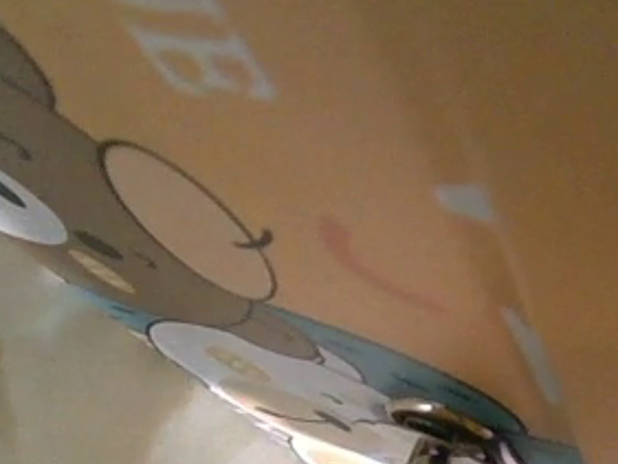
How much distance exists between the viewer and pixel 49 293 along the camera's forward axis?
0.306 feet

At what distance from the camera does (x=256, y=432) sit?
0.423 ft

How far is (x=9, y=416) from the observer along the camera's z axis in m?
0.091

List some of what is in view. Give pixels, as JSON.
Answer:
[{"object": "round keyhole", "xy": [456, 429]}]

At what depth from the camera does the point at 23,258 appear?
0.295ft

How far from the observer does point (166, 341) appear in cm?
10.2
